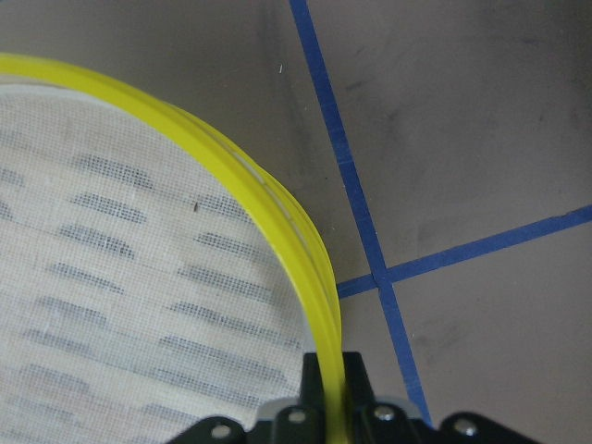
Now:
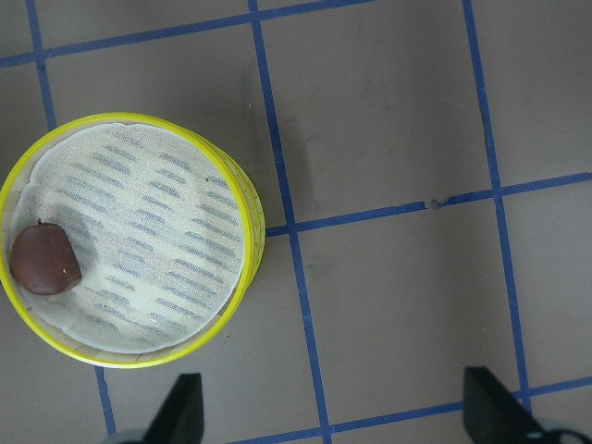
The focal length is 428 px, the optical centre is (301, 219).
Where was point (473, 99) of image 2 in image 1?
out of view
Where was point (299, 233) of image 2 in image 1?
[395, 285]
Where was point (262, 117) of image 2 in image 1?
[304, 87]
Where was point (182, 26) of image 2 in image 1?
out of view
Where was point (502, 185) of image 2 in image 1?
out of view
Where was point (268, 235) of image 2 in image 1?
[342, 295]
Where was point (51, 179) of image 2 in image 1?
out of view
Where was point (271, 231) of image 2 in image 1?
[346, 288]
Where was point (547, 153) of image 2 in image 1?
out of view
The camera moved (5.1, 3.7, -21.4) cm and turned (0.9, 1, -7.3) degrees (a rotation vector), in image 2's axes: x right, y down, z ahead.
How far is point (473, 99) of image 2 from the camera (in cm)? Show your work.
Match in image 1: out of view, so can't triangulate
Depth ≈ 48.0 cm
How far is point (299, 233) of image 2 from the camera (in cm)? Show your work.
Match in image 1: (395, 285)
Lens distortion: small
Corrected for the turn = (395, 285) rotated by (-0.9, -1, 7.3) degrees = (378, 303)
Disparity in x = 378 - 299 = 79 px
Pixels from centre = 378 - 301 = 77 px
Depth = (focal length × move right - pixels from centre × move ahead) / disparity = (428 × 5.1 - 77 × (-21.4)) / 79 = (2182.8 - (-1647.8)) / 79 = 3830.6 / 79 = 48.5 cm
